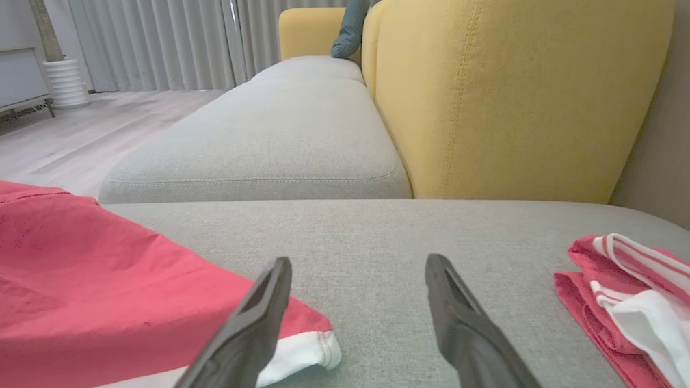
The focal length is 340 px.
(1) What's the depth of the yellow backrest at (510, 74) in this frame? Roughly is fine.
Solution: ~45 centimeters
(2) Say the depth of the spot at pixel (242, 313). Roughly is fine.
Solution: ~8 centimeters
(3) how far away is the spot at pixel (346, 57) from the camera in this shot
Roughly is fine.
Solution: ~230 centimeters
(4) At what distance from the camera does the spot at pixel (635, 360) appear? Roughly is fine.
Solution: ~18 centimeters
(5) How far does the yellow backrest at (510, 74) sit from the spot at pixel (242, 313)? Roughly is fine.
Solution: ~48 centimeters
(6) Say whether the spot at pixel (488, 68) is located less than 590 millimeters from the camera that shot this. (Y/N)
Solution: Y
